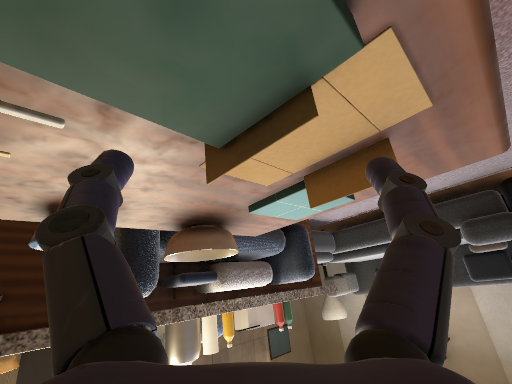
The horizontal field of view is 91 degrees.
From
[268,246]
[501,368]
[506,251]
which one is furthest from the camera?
[501,368]

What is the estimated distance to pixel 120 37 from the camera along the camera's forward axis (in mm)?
117

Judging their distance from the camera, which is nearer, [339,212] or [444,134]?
[444,134]

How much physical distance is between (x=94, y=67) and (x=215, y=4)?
0.072m

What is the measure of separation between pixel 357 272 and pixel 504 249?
2020 mm

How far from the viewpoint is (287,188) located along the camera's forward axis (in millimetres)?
398

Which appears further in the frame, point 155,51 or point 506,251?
point 506,251

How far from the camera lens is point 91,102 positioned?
0.188m

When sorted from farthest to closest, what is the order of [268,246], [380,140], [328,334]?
[328,334], [268,246], [380,140]

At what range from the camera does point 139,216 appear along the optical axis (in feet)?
1.458

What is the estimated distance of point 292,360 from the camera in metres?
5.009

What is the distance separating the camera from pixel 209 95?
0.158 m

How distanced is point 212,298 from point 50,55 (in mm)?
1446

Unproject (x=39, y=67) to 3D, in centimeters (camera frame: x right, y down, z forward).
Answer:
(-11.0, -6.3, 12.7)

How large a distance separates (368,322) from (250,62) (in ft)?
0.438

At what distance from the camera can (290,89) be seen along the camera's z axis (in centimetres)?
16.2

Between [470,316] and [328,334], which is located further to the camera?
[328,334]

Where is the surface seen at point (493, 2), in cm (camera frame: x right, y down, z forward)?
(83.8, -66.9, 88.2)

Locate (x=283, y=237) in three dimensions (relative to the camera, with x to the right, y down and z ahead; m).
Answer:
(0.170, 0.280, 1.541)

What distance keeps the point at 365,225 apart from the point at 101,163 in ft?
12.222

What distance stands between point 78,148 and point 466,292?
5.145m

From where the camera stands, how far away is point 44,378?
0.973 m

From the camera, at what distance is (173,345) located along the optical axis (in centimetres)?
135.1
